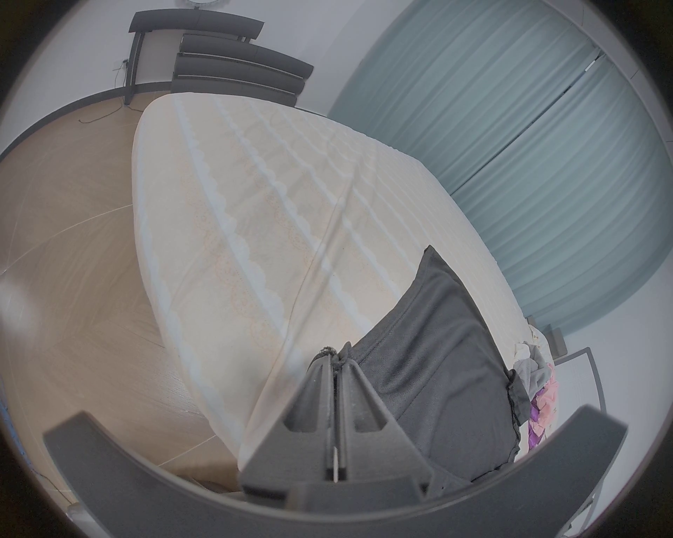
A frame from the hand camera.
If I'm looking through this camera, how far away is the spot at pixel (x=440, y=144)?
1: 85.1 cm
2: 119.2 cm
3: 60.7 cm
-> 2: 119.2 cm
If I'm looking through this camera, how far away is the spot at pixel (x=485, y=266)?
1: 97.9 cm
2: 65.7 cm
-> 2: 65.7 cm
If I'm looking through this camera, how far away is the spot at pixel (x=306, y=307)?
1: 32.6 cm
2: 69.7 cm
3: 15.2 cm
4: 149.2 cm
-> 3: 15.2 cm
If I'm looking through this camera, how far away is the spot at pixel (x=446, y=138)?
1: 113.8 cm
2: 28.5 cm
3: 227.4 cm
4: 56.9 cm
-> 1: 113.8 cm
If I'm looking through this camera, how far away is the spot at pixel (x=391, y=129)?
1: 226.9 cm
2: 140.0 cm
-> 2: 140.0 cm
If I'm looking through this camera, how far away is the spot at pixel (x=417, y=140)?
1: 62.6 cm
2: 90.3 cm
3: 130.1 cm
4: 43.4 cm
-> 3: 130.1 cm
